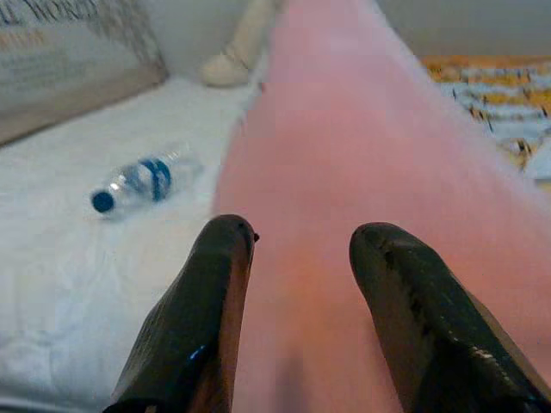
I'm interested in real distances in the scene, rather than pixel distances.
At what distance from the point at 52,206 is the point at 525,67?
4.311ft

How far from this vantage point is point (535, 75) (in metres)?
0.988

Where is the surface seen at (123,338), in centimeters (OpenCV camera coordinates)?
(-14.3, 12.8, 33.2)

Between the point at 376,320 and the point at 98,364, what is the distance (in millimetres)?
323

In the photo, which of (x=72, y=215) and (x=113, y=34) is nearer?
(x=72, y=215)

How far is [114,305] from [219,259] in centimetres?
33.8

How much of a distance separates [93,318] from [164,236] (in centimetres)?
12.7

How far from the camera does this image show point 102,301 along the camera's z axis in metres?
0.365

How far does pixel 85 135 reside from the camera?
2.783 ft

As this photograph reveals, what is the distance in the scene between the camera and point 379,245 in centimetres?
8.3

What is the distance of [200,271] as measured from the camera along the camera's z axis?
0.068 meters

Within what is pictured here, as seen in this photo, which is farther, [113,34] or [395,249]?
[113,34]

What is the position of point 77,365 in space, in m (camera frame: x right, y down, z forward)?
(-0.183, 0.150, 0.326)

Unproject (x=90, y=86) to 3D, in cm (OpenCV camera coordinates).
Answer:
(-55.9, -35.7, 106.4)

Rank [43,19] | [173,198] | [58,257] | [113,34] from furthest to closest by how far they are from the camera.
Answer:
[113,34], [43,19], [173,198], [58,257]

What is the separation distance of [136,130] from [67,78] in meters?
0.339

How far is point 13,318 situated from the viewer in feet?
1.195

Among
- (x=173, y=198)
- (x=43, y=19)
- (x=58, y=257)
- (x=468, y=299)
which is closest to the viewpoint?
(x=468, y=299)

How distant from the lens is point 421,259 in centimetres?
7.3

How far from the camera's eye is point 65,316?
0.358m

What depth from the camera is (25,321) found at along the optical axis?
361 millimetres

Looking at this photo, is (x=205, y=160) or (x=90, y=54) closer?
(x=205, y=160)

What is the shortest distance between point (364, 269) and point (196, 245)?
0.044 m
